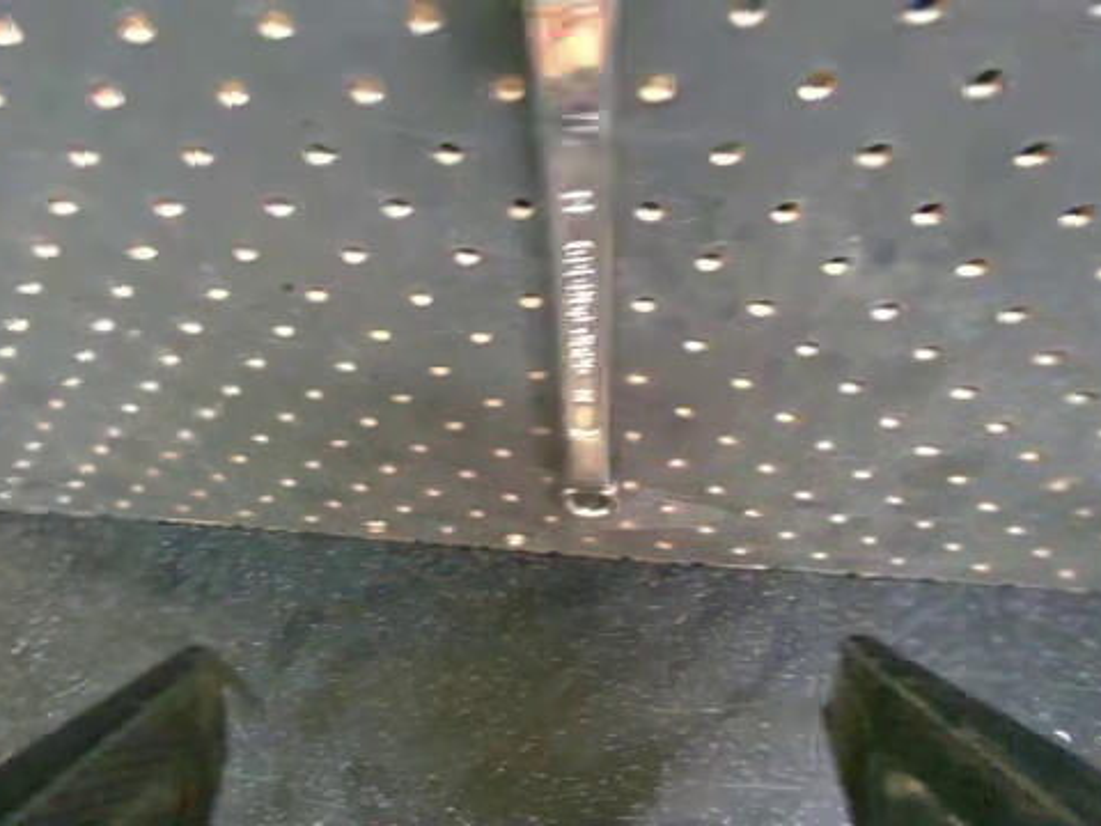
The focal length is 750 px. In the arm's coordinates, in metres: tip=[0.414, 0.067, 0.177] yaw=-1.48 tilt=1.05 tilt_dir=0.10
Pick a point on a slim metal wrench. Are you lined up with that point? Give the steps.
Slim metal wrench: pixel (572, 255)
Going straight down, the gripper lands at: (545, 814)
Error right in the image ≈ 0.007 m
Error up in the image ≈ 0.092 m
Image right, in the arm's axes = (cos(yaw), sin(yaw)) = (cos(-1.48), sin(-1.48)) = (0.091, -0.996)
Image up, in the arm's axes = (-sin(yaw), cos(yaw)) = (0.996, 0.091)
Move = error right × image right + error up × image up = 0.007 × (0.091, -0.996) + 0.092 × (0.996, 0.091) = (0.092, 0.001) m
New position = tip + move = (0.414, 0.067) + (0.092, 0.001) = (0.506, 0.068) m
Length of the move = √(0.092² + 0.001²) = 0.092 m
Lined up (within 0.02 m)? 0.092 ≥ 0.02, so no
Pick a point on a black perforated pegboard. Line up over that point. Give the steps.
Black perforated pegboard: pixel (138, 276)
Going straight down, the gripper lands at: (545, 814)
Error right in the image ≈ -0.098 m
Error up in the image ≈ 0.100 m
Image right, in the arm's axes = (cos(yaw), sin(yaw)) = (cos(-1.48), sin(-1.48)) = (0.091, -0.996)
Image up, in the arm's axes = (-sin(yaw), cos(yaw)) = (0.996, 0.091)
Move = error right × image right + error up × image up = -0.098 × (0.091, -0.996) + 0.100 × (0.996, 0.091) = (0.091, 0.107) m
New position = tip + move = (0.414, 0.067) + (0.091, 0.107) = (0.505, 0.174) m
Length of the move = √(0.091² + 0.107²) = 0.140 m
Lined up before the move (within 0.02 m)? 0.140 ≥ 0.02, so no
